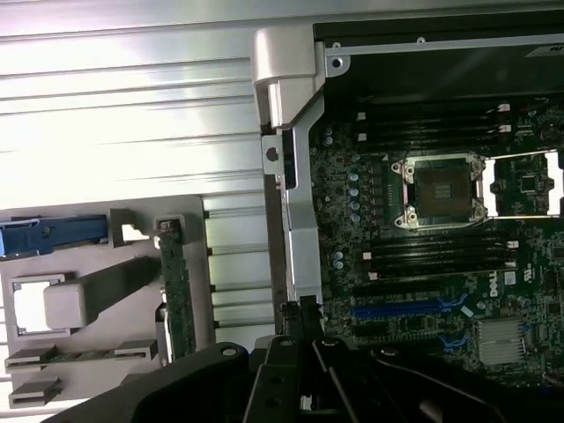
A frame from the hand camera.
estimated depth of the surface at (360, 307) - 355 millimetres
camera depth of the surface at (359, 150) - 350 millimetres
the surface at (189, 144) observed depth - 367 millimetres
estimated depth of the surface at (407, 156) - 352 millimetres
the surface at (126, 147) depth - 367 millimetres
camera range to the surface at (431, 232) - 354 millimetres
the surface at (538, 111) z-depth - 354 millimetres
